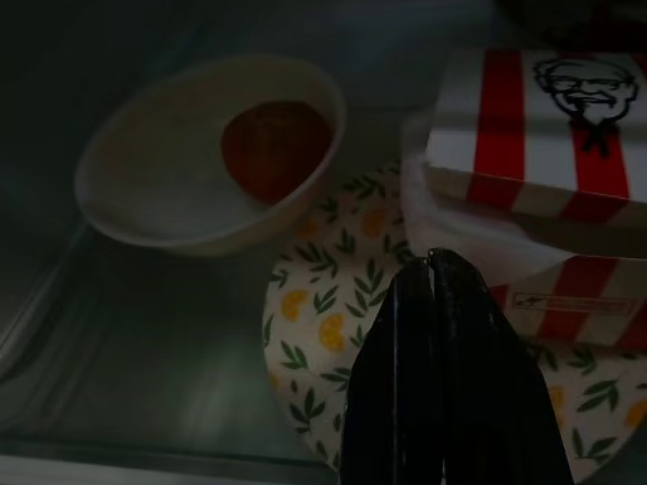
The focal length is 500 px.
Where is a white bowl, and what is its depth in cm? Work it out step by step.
Location: (154, 185)
Opposite edges: (81, 208), (345, 109)
Size in pixels = sqrt((345 - 81)^2 + (208 - 109)^2) = 282 px
Real size: about 12.7 cm
Depth = focal length * real size / size in pixels = 500 * 12.7 / 282 = 22.5 cm
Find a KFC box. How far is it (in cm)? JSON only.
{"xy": [579, 137], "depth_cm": 13.9}
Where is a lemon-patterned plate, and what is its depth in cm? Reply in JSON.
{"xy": [330, 279], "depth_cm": 21.4}
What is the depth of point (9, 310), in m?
0.233
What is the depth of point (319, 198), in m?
0.233
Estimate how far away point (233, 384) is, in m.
0.206
